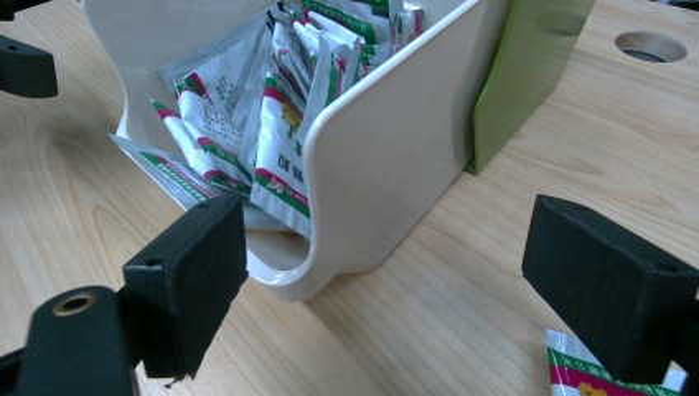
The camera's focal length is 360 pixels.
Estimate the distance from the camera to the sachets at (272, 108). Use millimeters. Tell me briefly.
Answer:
Somewhere near 158 mm.
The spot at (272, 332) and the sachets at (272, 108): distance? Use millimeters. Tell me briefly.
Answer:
Around 101 mm.
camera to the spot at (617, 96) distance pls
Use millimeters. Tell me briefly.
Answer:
About 256 mm.
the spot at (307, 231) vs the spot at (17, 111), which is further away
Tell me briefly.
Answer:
The spot at (17, 111) is farther.
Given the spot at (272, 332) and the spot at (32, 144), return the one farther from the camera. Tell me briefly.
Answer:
The spot at (32, 144), by depth.
